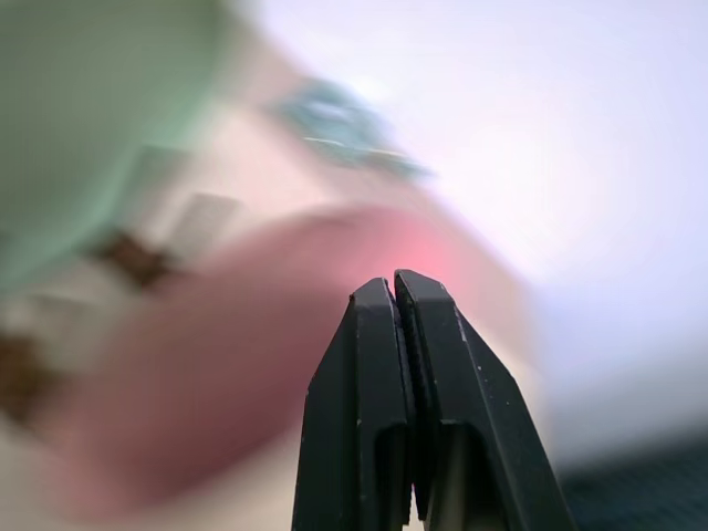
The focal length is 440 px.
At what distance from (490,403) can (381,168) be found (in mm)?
558

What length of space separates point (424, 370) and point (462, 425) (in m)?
0.011

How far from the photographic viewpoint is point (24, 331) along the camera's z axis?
23.6 cm

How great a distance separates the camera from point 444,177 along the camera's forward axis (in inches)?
25.80

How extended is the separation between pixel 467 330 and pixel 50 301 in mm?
261

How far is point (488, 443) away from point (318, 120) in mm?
555

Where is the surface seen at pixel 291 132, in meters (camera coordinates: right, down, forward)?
(-0.067, -0.155, 0.517)

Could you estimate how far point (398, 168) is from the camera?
0.631 metres

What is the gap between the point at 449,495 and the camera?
62 millimetres

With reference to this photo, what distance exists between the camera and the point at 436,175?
65.7 centimetres

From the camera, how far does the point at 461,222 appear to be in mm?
691

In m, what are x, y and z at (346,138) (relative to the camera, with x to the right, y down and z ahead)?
(-0.002, -0.165, 0.580)

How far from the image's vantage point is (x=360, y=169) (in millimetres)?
571

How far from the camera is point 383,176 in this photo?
0.607m

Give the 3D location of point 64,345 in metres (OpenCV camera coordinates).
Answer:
(-0.158, 0.046, 0.242)

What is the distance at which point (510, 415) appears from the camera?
0.062m

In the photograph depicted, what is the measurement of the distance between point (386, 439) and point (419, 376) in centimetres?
1.3
